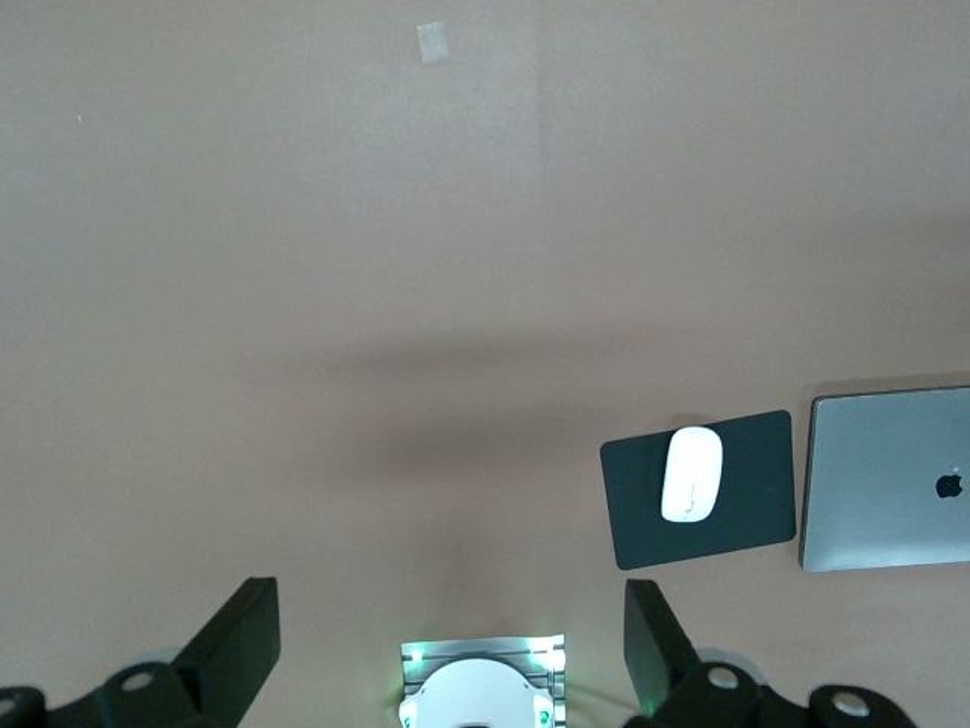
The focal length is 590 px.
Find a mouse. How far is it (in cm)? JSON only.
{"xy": [694, 454], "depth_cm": 61.5}
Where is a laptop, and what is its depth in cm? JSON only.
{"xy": [887, 481], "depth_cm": 63.6}
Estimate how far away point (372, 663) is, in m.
0.70
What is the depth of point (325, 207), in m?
0.56
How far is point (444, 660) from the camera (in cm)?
70.3
